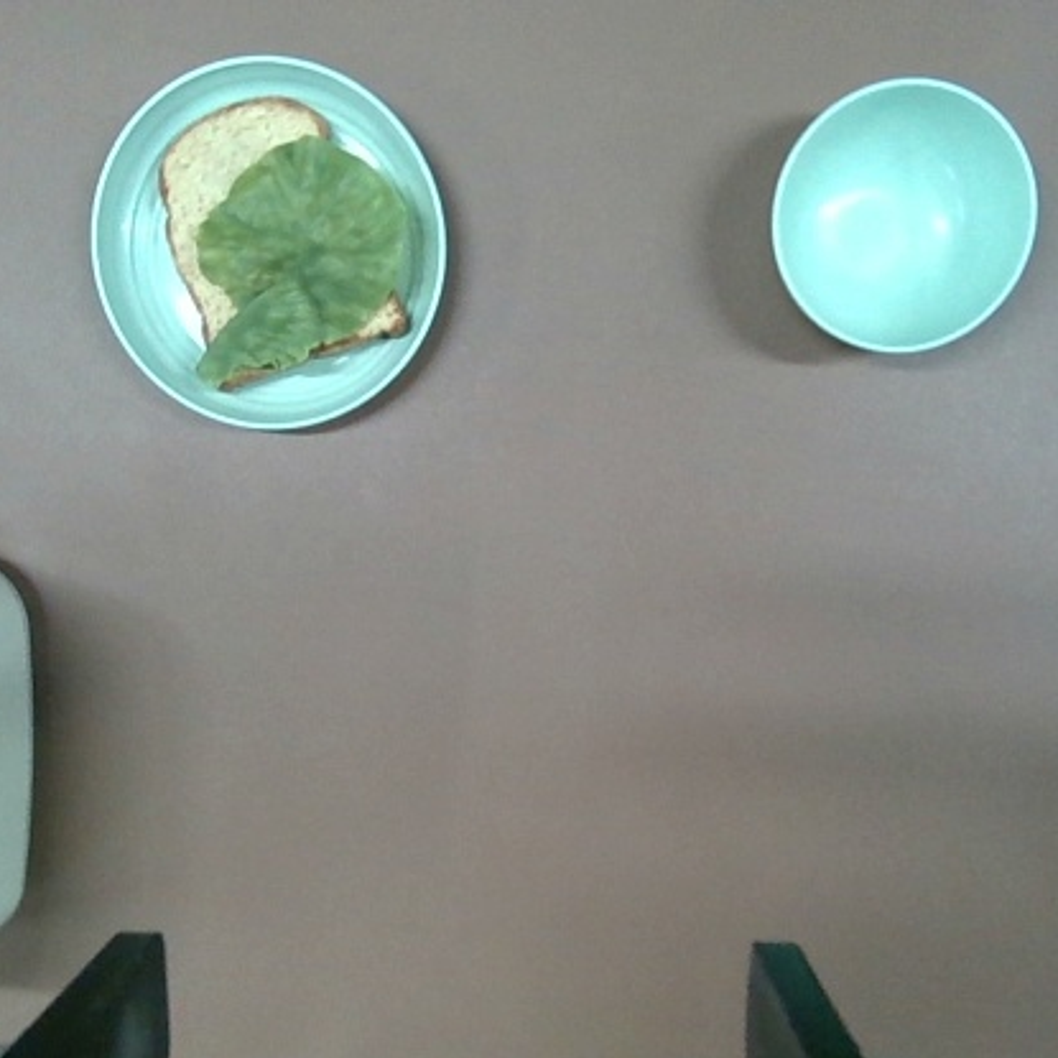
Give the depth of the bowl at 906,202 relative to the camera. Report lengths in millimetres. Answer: 547mm from the camera.
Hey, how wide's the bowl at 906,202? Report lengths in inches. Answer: The bowl at 906,202: about 5.3in.
